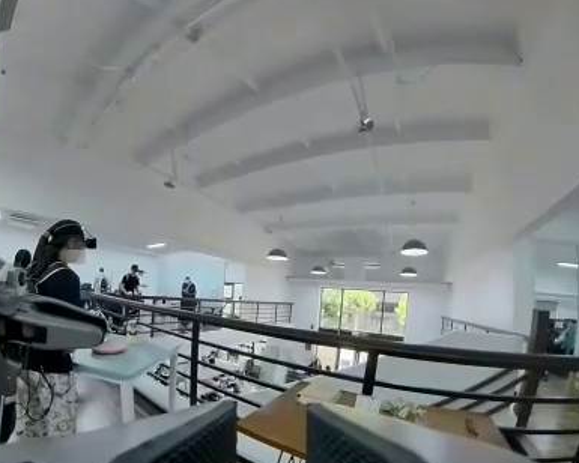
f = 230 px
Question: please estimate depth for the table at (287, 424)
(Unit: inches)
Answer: 25 in

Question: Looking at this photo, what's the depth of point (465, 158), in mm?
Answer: 3530 mm

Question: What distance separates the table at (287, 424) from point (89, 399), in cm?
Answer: 236 cm

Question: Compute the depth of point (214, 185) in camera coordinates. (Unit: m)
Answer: 5.17 m

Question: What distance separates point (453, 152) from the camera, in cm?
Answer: 346 cm

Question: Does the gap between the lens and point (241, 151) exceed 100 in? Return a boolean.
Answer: True

